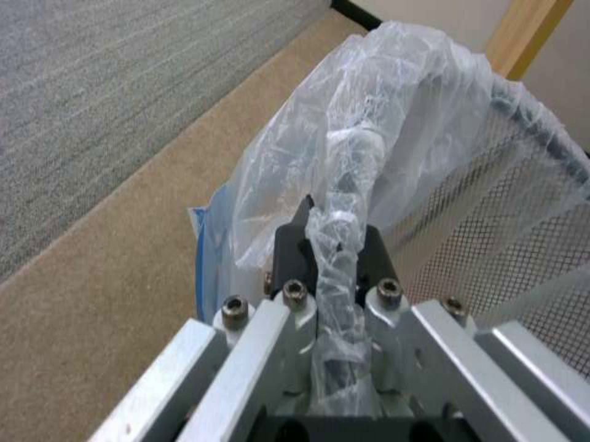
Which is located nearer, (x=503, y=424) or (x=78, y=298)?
(x=503, y=424)

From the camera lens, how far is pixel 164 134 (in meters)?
0.613

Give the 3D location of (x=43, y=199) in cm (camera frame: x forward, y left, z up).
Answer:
(47.2, 40.4, 2.8)

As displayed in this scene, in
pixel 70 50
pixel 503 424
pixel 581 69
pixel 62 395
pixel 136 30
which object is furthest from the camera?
pixel 581 69

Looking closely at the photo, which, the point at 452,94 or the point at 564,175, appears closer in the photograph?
the point at 452,94

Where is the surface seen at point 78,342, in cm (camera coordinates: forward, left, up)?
(37.9, 28.0, -11.7)

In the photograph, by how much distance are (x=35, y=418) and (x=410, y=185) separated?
1.425 feet

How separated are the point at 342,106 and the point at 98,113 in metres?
0.643

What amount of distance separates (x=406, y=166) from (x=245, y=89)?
2.240 ft

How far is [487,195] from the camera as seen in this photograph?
0.651 ft

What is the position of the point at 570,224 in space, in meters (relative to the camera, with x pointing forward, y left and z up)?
(0.186, -0.175, -0.001)

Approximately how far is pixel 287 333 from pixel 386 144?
7.3 cm

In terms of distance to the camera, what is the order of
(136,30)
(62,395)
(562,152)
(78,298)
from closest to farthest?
(562,152) → (62,395) → (78,298) → (136,30)

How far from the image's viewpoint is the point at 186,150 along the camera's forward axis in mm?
604

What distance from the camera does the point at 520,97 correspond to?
17.4 centimetres

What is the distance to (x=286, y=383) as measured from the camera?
0.087 metres

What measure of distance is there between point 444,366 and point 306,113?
0.103 metres

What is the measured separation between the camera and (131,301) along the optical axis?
424 millimetres

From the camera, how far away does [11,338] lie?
363 millimetres

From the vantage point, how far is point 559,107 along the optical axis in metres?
1.062

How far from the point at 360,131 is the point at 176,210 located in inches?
18.45

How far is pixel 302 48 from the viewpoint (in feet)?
3.210
